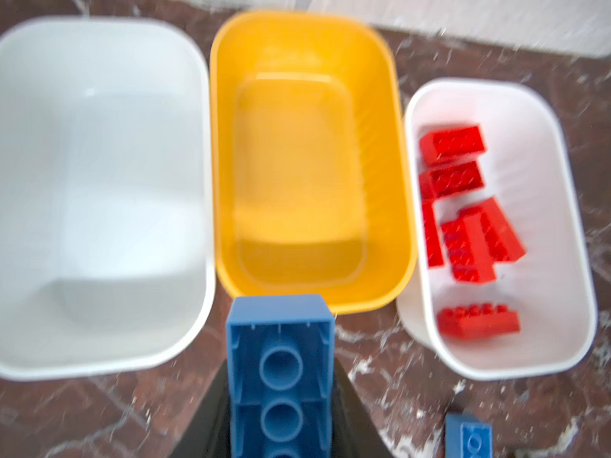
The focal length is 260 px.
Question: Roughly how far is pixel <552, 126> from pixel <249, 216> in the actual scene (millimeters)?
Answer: I get 308 mm.

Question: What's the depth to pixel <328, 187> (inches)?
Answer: Close to 11.0 in.

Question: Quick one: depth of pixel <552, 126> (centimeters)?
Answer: 27.5 cm or so.

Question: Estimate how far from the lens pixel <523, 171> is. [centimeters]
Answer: About 30.0 cm.

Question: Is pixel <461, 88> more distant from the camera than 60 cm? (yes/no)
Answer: no

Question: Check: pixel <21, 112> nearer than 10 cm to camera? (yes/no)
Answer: no

